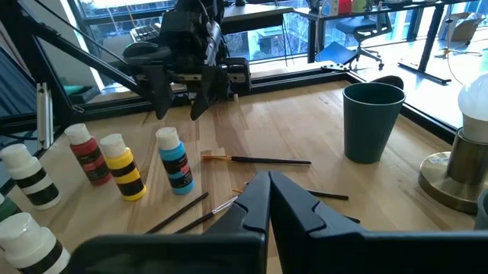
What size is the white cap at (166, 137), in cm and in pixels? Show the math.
Actual size ~ 3.1 cm
Edges: (164, 127), (170, 149)
Size in pixels = sqrt((170 - 164)**2 + (149 - 127)**2) = 23 px
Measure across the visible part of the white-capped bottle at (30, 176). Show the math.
Actual size ~ 10.1 cm
Edges: (9, 146), (51, 206)
Size in pixels = sqrt((51 - 9)**2 + (206 - 146)**2) = 73 px
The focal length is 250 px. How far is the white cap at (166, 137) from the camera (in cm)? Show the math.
Distance from the camera = focal length * actual size / size in pixels = 250 * 3.1 / 23 = 33.7 cm
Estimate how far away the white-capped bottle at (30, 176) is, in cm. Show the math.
Distance from the camera = focal length * actual size / size in pixels = 250 * 10.1 / 73 = 34.6 cm
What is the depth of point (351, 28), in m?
3.015
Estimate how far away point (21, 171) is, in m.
0.323
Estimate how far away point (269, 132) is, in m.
0.486
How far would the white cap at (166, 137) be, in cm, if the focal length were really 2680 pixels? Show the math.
Distance from the camera = focal length * actual size / size in pixels = 2680 * 3.1 / 23 = 361.2 cm
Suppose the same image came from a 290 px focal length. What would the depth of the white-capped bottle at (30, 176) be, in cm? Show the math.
Distance from the camera = focal length * actual size / size in pixels = 290 * 10.1 / 73 = 40.1 cm
